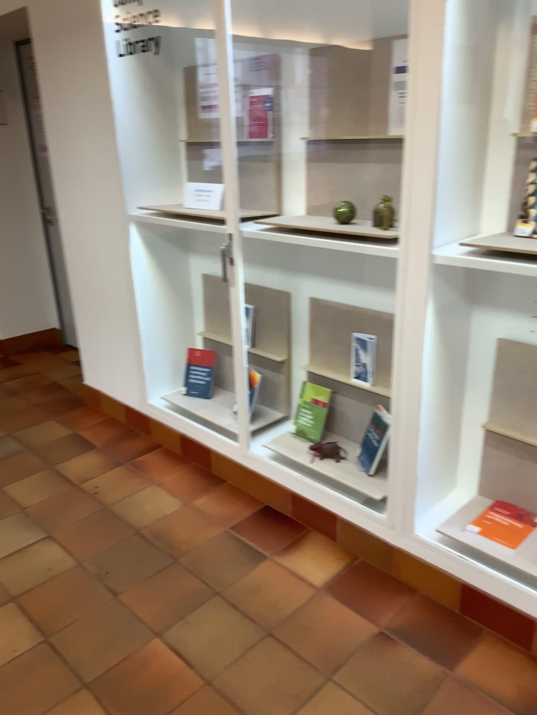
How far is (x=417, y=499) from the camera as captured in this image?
6.86 feet

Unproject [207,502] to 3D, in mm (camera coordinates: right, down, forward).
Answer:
(-259, 659, 2553)

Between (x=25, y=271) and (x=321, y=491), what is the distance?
120 inches

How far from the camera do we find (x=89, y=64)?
2.65 meters

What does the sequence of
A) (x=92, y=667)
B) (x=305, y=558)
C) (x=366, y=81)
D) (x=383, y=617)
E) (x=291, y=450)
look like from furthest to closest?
(x=291, y=450)
(x=305, y=558)
(x=366, y=81)
(x=383, y=617)
(x=92, y=667)

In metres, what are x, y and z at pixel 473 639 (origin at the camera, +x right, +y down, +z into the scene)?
(0.63, 0.89, 1.83)

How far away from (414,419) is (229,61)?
1613mm

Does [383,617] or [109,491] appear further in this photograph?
[109,491]

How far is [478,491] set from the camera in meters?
2.14

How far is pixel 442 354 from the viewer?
207 centimetres

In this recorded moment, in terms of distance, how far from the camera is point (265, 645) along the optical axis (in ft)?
5.99

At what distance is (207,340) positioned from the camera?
10.3 feet

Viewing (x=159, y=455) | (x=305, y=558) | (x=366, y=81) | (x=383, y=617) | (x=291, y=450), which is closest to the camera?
(x=383, y=617)

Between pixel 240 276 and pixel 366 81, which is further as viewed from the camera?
pixel 240 276

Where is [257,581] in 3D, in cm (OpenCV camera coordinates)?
(-4, 82, 210)

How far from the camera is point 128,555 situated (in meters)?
2.24

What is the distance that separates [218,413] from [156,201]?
1084 millimetres

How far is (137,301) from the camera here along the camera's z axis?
9.59 feet

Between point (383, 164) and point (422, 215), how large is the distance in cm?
53

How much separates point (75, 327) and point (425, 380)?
6.79 feet

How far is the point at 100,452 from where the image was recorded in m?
2.97

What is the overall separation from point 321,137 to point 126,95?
3.47 feet
